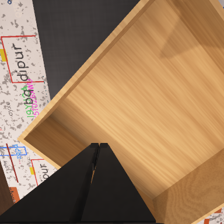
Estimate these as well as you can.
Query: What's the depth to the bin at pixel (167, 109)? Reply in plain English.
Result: Estimated at 290 millimeters.
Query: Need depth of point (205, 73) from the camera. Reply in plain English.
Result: It's 267 millimeters away.
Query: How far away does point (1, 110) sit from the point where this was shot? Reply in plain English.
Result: 308 millimeters.
